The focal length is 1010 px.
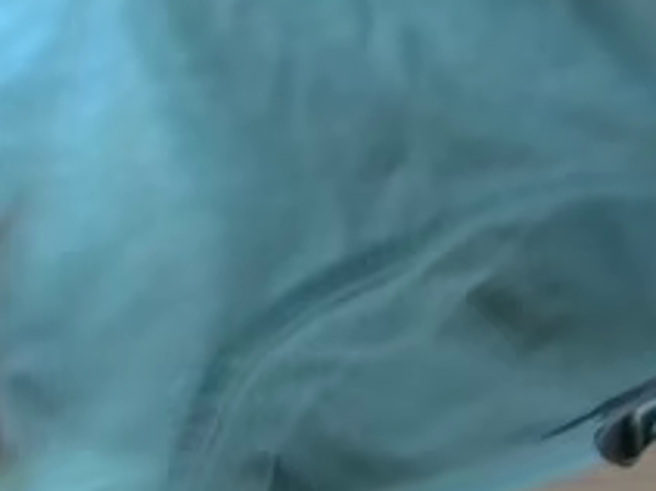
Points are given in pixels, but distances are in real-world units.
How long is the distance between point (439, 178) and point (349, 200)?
2.0 cm

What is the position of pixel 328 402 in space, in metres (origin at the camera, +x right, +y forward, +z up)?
(-0.001, 0.228, -0.035)

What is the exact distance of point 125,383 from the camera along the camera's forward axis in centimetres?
19.7

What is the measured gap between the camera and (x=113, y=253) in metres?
0.179

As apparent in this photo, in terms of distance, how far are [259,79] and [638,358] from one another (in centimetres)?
14.3

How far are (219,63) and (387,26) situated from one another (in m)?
0.032

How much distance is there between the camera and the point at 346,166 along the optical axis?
0.638 feet

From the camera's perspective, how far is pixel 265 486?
0.768 ft

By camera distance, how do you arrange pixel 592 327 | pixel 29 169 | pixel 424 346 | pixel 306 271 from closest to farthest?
pixel 29 169 < pixel 306 271 < pixel 424 346 < pixel 592 327

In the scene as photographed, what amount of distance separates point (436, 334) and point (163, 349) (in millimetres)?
66

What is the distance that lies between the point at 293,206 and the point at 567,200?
68 millimetres

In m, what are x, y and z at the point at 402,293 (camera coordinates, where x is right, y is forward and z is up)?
(0.015, 0.219, -0.010)

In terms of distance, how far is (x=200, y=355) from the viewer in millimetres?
203

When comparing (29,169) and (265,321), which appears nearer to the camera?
(29,169)

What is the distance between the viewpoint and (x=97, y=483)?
8.19 inches

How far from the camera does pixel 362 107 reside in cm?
18.9

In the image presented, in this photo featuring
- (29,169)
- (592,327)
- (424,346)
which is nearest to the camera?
(29,169)

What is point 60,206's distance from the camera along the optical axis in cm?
16.9

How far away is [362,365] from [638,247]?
0.074 meters

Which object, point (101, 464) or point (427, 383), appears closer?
point (101, 464)

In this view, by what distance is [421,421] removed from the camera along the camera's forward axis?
0.247 m

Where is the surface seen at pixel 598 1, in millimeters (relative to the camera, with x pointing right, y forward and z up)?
(51, 203, 47)
